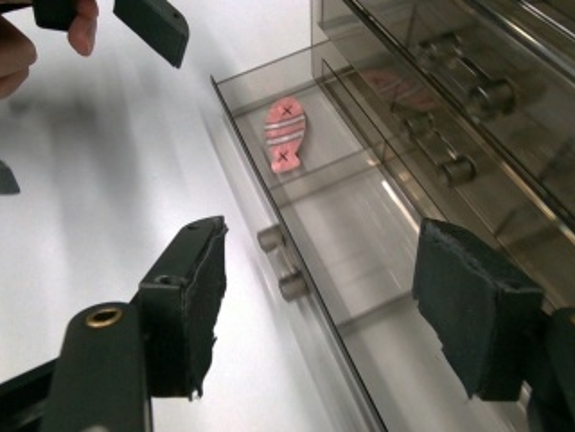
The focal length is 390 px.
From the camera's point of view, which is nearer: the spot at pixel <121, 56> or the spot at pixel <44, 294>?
The closer one is the spot at pixel <44, 294>.
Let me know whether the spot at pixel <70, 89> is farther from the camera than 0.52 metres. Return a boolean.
False
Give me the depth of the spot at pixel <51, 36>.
About 0.305 metres from the camera.
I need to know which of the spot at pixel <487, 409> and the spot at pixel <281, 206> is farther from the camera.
The spot at pixel <281, 206> is further.
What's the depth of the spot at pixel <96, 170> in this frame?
It's about 0.228 metres away.
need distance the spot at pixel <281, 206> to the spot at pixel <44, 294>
Roughly 0.125 metres in a straight line.
